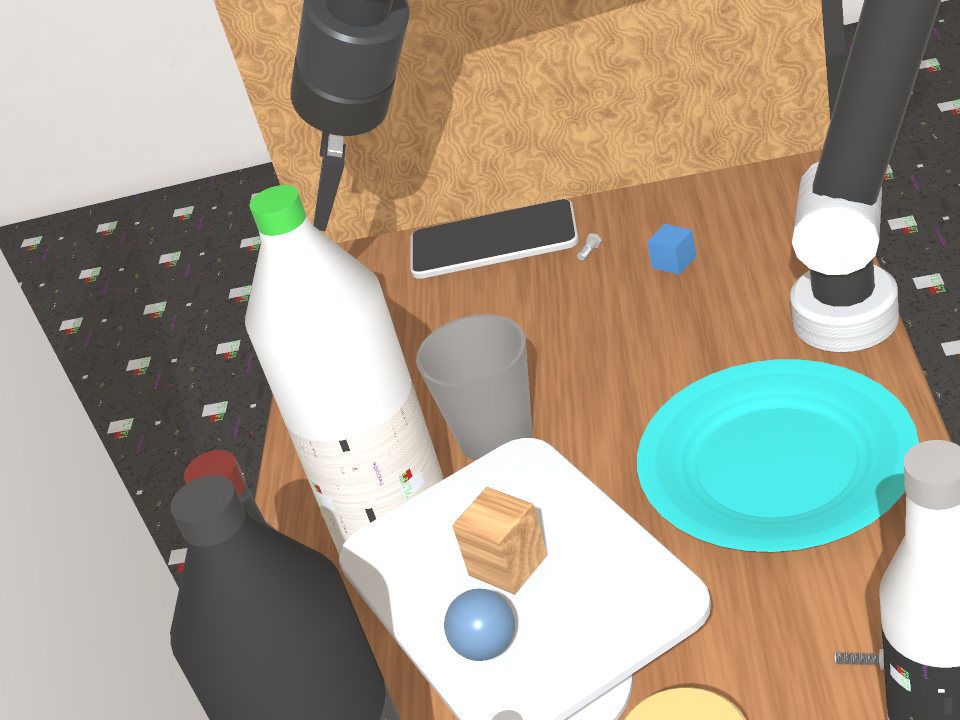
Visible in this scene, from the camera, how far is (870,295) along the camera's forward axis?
1.073 metres

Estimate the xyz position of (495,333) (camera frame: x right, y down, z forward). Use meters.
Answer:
(0.012, -0.020, 1.075)

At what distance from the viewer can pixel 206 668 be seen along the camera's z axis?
0.650m

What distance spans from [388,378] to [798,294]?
377 millimetres

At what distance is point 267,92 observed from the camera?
1.337 metres

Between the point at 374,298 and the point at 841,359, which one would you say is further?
the point at 841,359

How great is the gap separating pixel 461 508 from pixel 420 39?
576 mm

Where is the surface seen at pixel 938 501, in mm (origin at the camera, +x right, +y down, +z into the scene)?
(215, 66, 656)

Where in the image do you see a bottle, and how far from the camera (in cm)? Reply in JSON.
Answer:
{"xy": [335, 369], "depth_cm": 85.6}

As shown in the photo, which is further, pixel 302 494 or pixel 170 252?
pixel 170 252

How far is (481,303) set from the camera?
123.9 centimetres

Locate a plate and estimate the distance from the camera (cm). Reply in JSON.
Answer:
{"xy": [776, 455], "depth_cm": 100.7}

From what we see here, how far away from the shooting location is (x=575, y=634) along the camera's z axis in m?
0.786

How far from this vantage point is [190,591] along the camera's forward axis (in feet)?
2.123

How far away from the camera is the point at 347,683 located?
2.227 ft

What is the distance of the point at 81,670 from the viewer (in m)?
1.398

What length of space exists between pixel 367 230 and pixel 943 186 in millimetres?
1709

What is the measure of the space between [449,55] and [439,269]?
20.6cm
